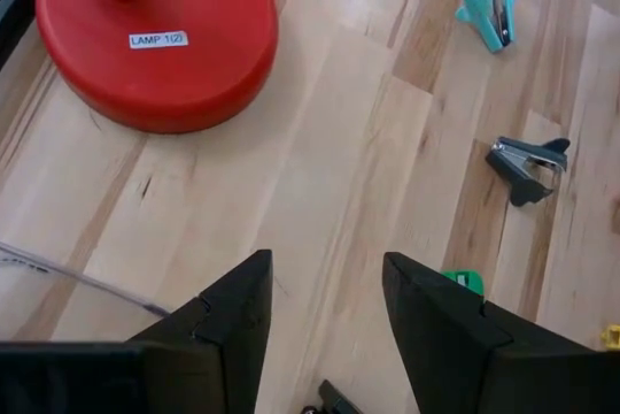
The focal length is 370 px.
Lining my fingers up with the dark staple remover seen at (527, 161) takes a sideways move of 171 mm right.
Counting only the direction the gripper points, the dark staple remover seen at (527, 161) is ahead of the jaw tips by 190 mm.
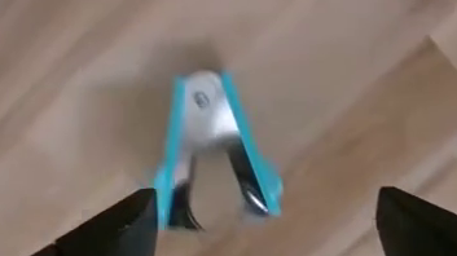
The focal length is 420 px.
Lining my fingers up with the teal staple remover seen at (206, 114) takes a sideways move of 20 mm left.
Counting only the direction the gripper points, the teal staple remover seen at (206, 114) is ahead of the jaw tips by 41 mm.
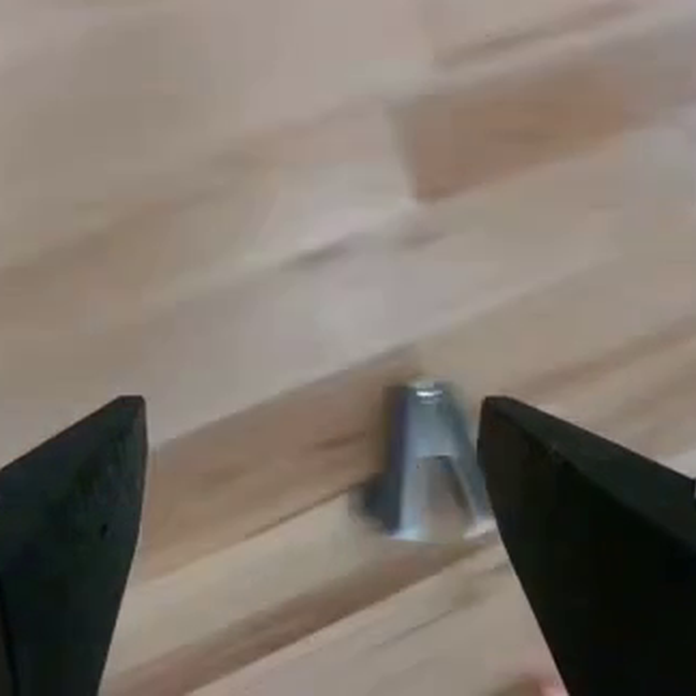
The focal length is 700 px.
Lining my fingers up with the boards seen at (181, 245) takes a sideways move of 33 mm left.
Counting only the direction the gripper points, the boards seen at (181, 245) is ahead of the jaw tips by 127 mm.
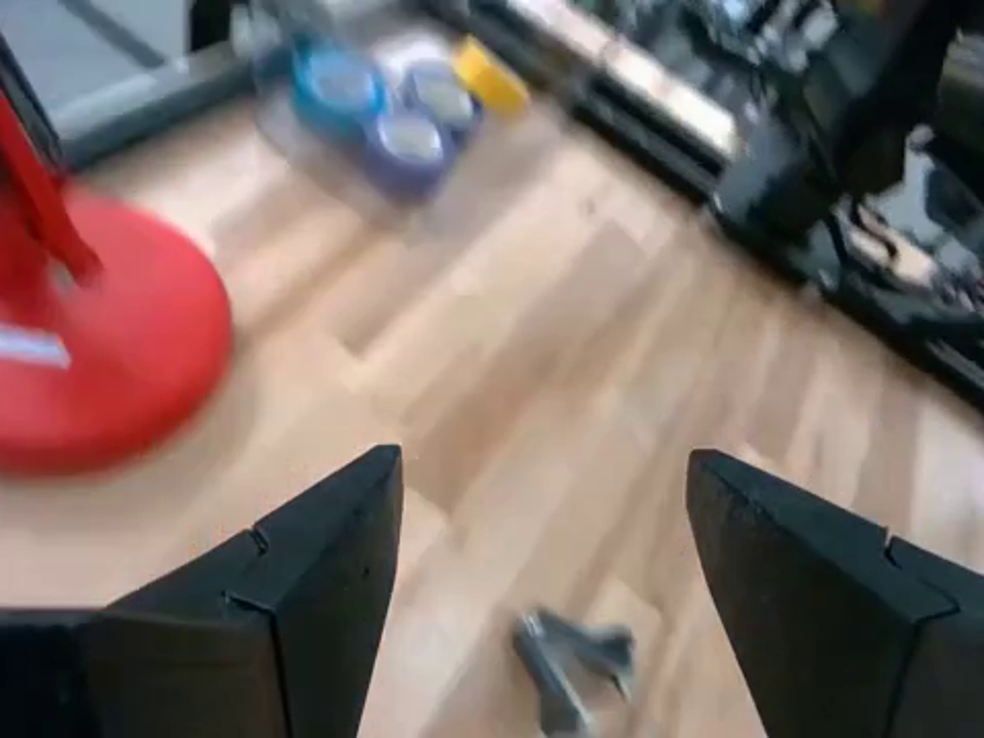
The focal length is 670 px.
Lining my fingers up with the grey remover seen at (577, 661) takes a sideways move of 31 mm right.
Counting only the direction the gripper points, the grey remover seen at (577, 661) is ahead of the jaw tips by 147 mm.
